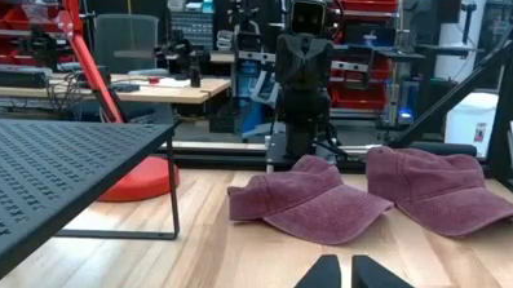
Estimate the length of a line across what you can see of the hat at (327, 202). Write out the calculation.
Physical span: about 17.0 cm
Edges: (250, 182), (377, 216)
Span in the image = sqrt((377 - 250)^2 + (216 - 182)^2) = 131 px
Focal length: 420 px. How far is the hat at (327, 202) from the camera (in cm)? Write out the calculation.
Distance = focal length * physical span / span in the image = 420 * 17.0 / 131 = 54.5 cm
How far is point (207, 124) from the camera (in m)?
2.480
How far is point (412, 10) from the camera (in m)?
4.217
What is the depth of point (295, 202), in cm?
53.3
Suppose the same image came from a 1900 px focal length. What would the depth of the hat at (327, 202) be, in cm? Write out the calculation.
Distance = focal length * physical span / span in the image = 1900 * 17.0 / 131 = 246.6 cm
